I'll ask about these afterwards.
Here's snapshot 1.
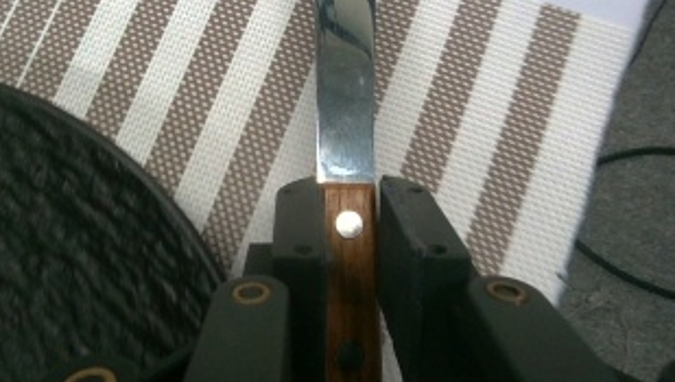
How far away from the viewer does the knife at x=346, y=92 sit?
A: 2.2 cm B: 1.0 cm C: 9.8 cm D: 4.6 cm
C

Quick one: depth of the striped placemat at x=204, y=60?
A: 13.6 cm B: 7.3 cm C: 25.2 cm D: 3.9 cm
A

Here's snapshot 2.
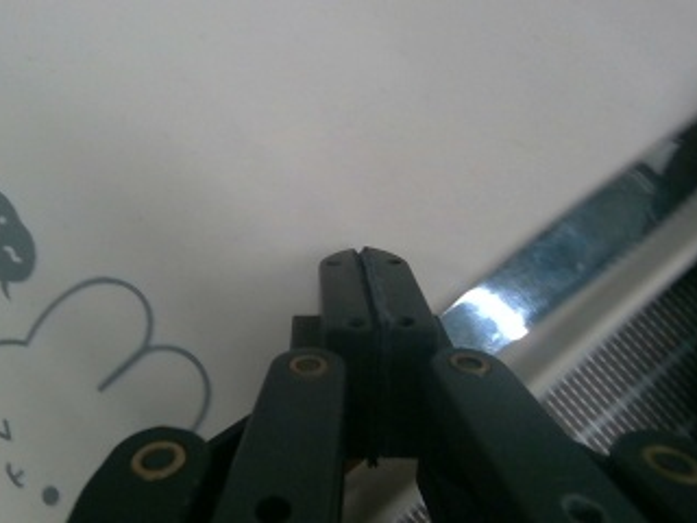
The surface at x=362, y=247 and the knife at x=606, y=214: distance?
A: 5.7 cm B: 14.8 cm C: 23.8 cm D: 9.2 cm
A

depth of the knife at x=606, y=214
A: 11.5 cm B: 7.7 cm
A

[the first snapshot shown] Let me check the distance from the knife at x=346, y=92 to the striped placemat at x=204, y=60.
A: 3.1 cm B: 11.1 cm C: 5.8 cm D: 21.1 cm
C

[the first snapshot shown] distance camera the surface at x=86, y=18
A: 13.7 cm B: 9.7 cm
A

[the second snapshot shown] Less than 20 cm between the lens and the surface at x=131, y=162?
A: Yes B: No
A

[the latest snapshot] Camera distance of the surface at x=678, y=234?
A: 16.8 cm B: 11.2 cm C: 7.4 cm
B

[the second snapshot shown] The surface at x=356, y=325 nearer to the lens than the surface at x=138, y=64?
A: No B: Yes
B

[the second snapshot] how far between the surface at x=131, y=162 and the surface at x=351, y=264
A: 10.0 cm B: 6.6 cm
B

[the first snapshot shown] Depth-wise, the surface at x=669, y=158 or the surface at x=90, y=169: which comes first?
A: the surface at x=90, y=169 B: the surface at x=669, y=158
A

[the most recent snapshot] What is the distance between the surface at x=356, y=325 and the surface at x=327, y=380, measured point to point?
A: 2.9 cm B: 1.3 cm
B

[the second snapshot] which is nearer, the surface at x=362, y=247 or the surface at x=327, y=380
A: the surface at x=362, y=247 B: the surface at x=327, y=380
B

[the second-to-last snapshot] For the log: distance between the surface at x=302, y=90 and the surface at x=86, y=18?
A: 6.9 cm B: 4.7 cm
A

